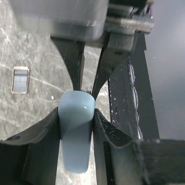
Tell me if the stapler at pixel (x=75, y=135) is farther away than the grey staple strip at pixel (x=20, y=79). No.
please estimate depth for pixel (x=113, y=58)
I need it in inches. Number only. 5.3
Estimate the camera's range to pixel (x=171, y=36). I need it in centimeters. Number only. 49.4
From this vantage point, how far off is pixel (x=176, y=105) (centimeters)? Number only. 41.1
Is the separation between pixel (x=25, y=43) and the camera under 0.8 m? Yes.
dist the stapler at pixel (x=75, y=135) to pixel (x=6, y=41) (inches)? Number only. 13.0
